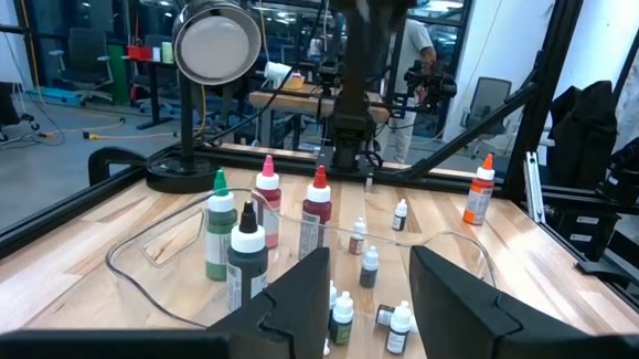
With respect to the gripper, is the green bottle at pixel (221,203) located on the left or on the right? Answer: left
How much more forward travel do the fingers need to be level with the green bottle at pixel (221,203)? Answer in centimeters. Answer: 24.6 cm
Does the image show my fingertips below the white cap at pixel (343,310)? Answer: no
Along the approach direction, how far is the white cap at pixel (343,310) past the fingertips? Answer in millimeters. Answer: 167 mm
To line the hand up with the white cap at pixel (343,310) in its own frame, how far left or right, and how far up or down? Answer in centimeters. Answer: left by 0.8 cm and down by 14.2 cm
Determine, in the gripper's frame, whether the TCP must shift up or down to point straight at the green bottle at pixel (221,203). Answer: down
